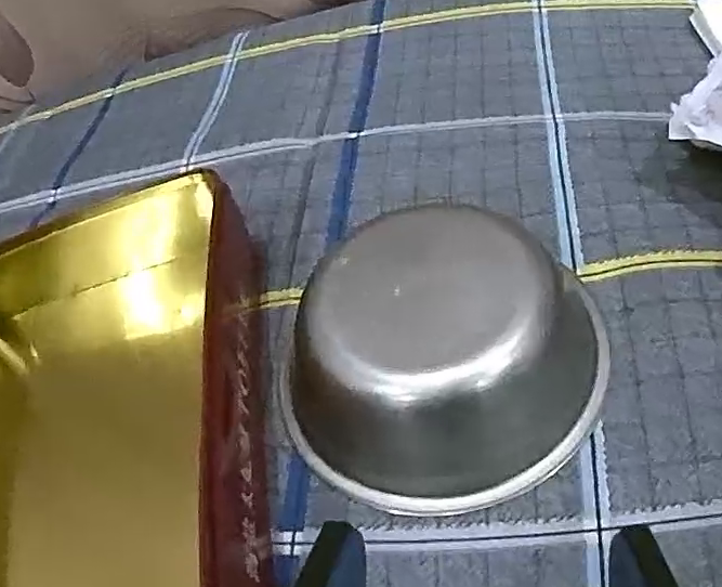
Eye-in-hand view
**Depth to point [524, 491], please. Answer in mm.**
about 209 millimeters

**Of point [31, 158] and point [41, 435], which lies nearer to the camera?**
point [41, 435]

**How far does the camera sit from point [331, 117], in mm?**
about 372 millimeters

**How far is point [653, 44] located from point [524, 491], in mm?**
about 289 millimeters

